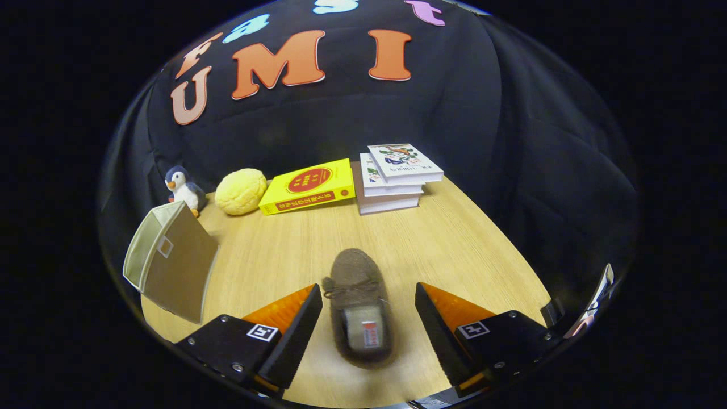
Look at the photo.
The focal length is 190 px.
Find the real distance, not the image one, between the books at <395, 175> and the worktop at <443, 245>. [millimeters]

212 mm or so.

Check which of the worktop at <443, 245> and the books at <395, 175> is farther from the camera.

The books is farther.

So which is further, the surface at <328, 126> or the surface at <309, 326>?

The farther one is the surface at <328, 126>.

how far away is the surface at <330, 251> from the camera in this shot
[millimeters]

The depth is 364 mm.

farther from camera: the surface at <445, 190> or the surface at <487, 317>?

The surface at <445, 190>.

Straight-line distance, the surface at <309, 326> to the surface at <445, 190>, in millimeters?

Roughly 544 mm in a straight line.

